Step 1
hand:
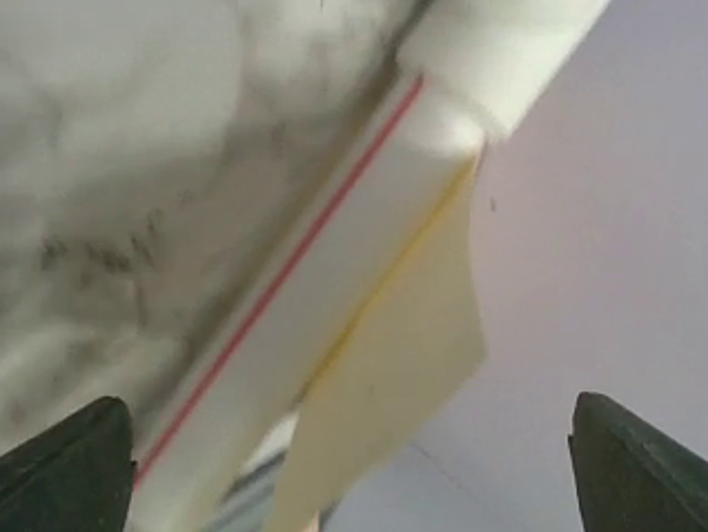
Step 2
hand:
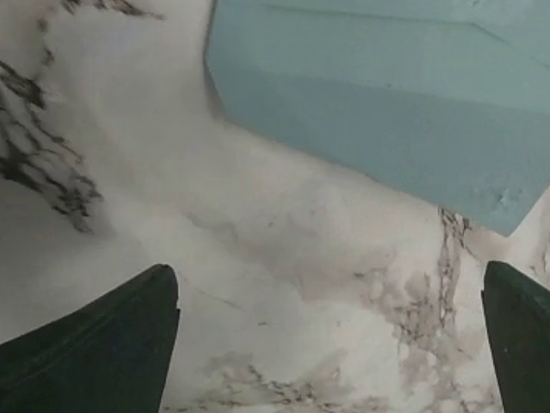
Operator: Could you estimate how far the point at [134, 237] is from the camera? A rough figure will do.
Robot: 17 cm from the camera.
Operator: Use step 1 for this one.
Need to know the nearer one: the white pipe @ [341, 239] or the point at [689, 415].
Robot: The white pipe @ [341, 239] is in front.
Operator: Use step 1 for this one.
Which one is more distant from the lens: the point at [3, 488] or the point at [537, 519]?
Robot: The point at [537, 519], I'd say.
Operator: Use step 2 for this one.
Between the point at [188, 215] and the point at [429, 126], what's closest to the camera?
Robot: The point at [188, 215] is closer.
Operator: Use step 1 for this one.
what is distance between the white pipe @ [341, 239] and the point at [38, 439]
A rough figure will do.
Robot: Around 9 cm.
